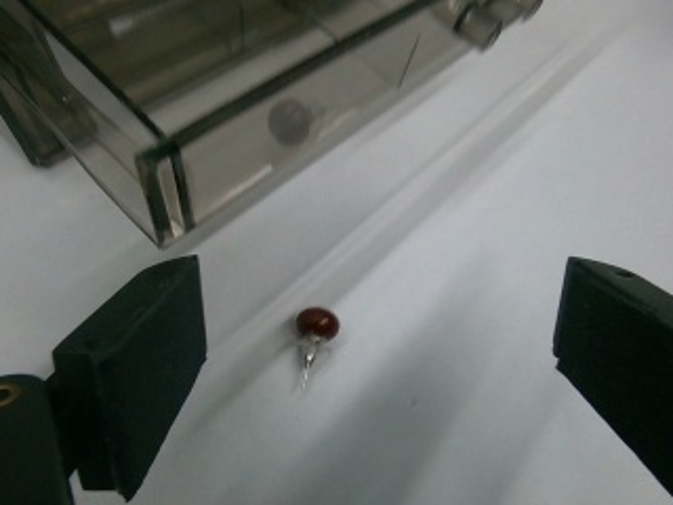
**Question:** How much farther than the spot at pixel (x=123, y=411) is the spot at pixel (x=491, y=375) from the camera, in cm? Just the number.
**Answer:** 6.9

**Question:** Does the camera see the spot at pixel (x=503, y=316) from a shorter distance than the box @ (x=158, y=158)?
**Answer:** no

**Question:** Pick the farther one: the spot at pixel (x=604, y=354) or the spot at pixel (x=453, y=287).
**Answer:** spot at pixel (x=453, y=287)

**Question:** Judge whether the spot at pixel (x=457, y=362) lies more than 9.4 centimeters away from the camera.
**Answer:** yes

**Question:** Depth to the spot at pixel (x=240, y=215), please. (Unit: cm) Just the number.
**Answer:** 14.7

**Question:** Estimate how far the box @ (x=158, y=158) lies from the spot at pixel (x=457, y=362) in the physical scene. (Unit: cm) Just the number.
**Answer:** 10.0

